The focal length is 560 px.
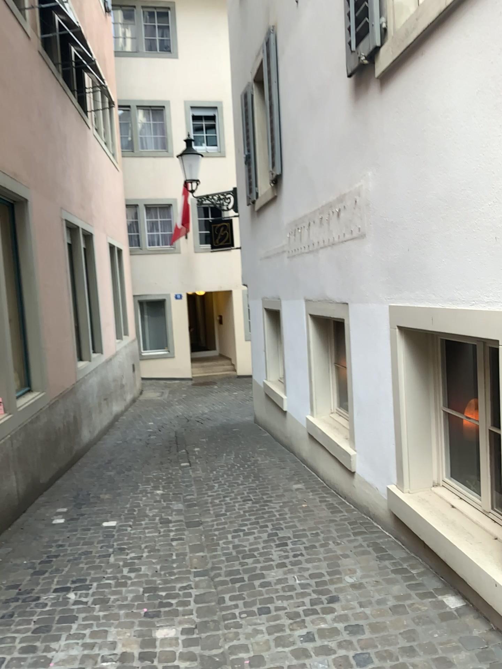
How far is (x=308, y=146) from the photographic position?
4672mm

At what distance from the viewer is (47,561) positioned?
3.62m

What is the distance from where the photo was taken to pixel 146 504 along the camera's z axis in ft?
15.7

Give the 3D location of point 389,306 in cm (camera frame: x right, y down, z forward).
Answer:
(82, -13, 327)

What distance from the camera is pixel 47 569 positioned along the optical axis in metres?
3.48

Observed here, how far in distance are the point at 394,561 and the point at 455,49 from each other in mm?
2691

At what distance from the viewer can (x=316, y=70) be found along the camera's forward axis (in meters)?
4.24

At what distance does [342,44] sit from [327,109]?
55 centimetres

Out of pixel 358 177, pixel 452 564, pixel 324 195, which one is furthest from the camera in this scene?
pixel 324 195

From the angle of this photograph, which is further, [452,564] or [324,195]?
[324,195]

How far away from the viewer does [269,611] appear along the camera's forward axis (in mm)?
2818

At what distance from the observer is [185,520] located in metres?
4.30

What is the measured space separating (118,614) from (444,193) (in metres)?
2.67

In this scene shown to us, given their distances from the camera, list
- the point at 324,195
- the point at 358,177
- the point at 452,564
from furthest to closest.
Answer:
1. the point at 324,195
2. the point at 358,177
3. the point at 452,564

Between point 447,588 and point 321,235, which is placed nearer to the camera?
point 447,588

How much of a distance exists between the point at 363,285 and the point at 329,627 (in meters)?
2.11

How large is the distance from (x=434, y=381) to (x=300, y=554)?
53.4 inches

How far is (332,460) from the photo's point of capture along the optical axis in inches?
186

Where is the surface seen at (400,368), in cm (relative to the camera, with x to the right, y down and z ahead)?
(91, 25, 339)

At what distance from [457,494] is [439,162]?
1889 mm

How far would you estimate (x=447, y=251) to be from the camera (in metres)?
2.67

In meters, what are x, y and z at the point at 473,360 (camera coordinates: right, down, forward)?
(1.36, 0.20, 3.41)
